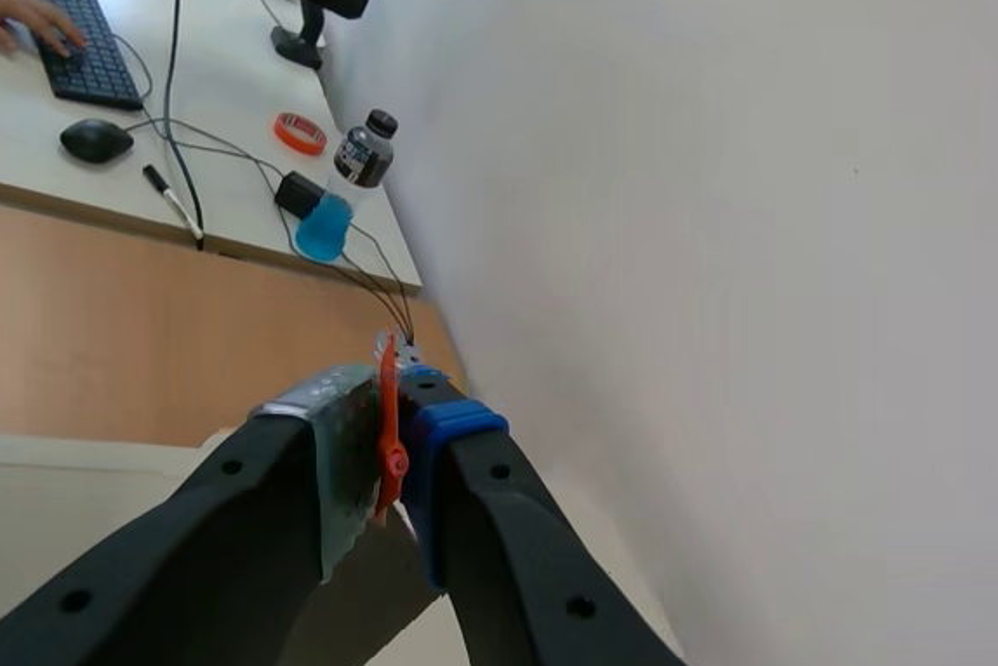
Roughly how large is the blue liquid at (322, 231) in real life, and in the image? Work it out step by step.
Actual span ≈ 9.2 cm
Opposite edges: (314, 257), (335, 195)
Span in pixels = √((335 − 314)² + (257 − 195)²) = 65 px
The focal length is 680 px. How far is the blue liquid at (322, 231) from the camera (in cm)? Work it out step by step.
Distance from the camera = focal length × actual span ÷ span in pixels = 680 × 9.2 ÷ 65 = 96.2 cm
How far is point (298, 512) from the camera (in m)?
0.097
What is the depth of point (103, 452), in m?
0.368
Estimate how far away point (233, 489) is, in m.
0.083
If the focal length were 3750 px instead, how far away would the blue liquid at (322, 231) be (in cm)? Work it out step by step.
Distance from the camera = focal length × actual span ÷ span in pixels = 3750 × 9.2 ÷ 65 = 530.8 cm
